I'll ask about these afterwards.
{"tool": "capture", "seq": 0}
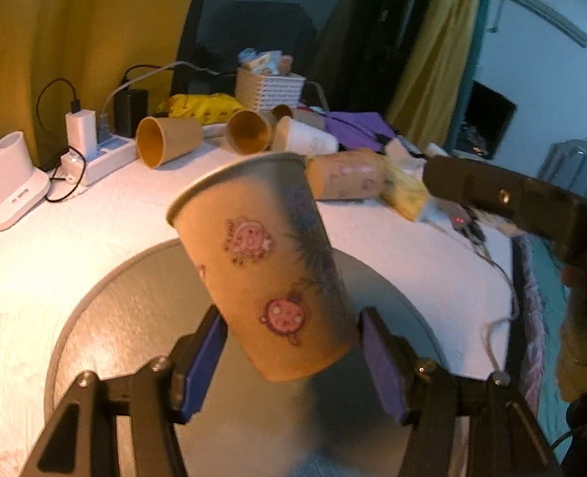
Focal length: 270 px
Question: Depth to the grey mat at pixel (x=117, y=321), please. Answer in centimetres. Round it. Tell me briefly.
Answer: 16 centimeters or so.

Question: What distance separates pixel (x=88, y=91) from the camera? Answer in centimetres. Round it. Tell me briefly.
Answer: Approximately 24 centimeters.

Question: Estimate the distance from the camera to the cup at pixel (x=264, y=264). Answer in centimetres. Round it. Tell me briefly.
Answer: 9 centimeters.

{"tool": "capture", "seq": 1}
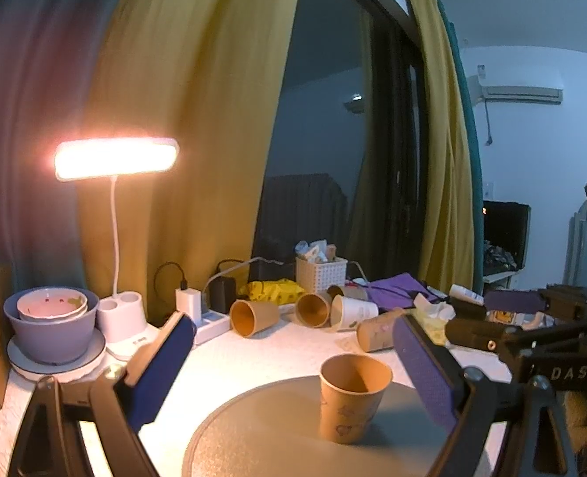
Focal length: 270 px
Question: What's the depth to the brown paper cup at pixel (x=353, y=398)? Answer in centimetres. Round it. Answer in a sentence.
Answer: It's about 20 centimeters away.

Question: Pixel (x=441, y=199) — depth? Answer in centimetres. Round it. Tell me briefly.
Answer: 109 centimeters from the camera.

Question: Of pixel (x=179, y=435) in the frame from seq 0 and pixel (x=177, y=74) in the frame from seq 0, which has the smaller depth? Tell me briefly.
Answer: Pixel (x=179, y=435) in the frame from seq 0, it seems.

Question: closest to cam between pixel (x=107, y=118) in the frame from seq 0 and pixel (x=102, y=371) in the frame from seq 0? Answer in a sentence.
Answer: The nearer one is pixel (x=102, y=371) in the frame from seq 0.

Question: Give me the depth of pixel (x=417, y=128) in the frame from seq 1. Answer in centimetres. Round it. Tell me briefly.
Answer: Roughly 115 centimeters from the viewpoint.

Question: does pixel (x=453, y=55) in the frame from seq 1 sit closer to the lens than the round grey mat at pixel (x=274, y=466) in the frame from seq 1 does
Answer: no

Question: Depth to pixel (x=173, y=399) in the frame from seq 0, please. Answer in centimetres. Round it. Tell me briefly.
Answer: 6 centimeters from the camera.

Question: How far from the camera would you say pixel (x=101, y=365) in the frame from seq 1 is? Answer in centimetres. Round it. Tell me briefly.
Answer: Depth: 28 centimeters.

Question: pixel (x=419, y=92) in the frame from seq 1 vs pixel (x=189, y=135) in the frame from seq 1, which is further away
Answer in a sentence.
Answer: Pixel (x=419, y=92) in the frame from seq 1 is farther.

